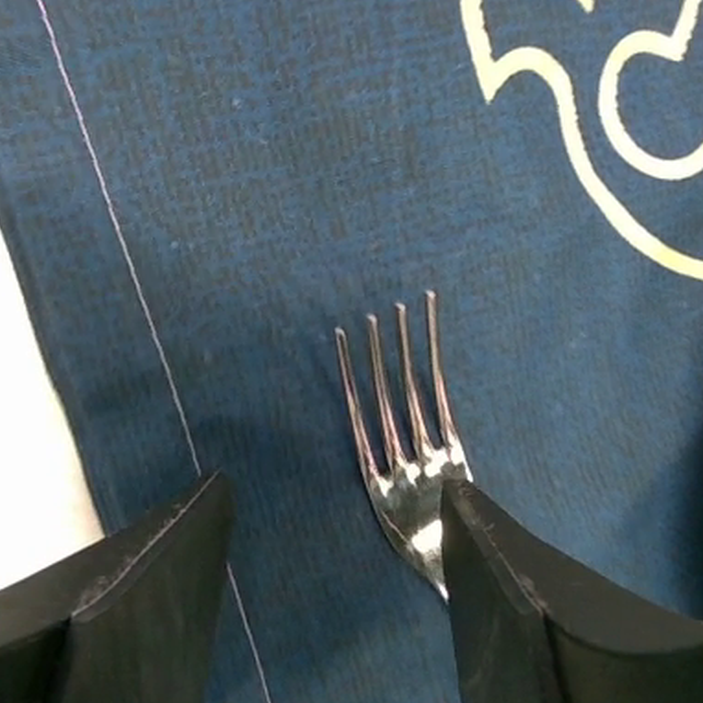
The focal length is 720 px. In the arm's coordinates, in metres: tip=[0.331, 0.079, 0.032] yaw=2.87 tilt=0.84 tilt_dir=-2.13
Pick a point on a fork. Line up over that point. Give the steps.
Fork: pixel (407, 483)
Going straight down, the gripper lands at: (323, 483)
Error right in the image ≈ 0.019 m
Error up in the image ≈ -0.001 m
Image right, in the arm's axes = (cos(yaw), sin(yaw)) = (cos(2.87), sin(2.87)) = (-0.963, 0.268)
Image up, in the arm's axes = (-sin(yaw), cos(yaw)) = (-0.268, -0.963)
Move = error right · image right + error up · image up = 0.019 · (-0.963, 0.268) + (-0.001) · (-0.268, -0.963) = (-0.018, 0.006) m
Target = tip + move = (0.331, 0.079) + (-0.018, 0.006) = (0.313, 0.085) m
Distance to move = √((-0.018)² + 0.006²) = 0.019 m
Lined up to begin with (within 0.02 m)? 0.019 < 0.02, so yes
